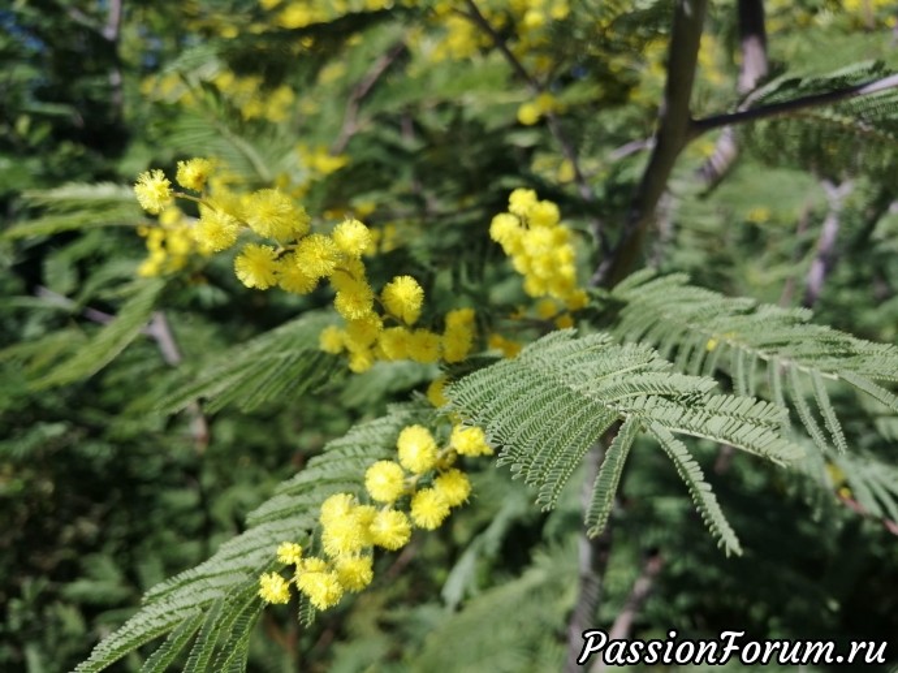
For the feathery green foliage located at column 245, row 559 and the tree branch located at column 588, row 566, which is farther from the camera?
the tree branch

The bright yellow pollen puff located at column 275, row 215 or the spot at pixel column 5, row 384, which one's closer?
the bright yellow pollen puff located at column 275, row 215

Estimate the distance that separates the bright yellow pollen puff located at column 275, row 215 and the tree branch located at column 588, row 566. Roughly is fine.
19 cm

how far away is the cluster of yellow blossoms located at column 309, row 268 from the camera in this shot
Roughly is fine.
17 cm

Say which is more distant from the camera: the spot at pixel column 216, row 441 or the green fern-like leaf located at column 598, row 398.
the spot at pixel column 216, row 441

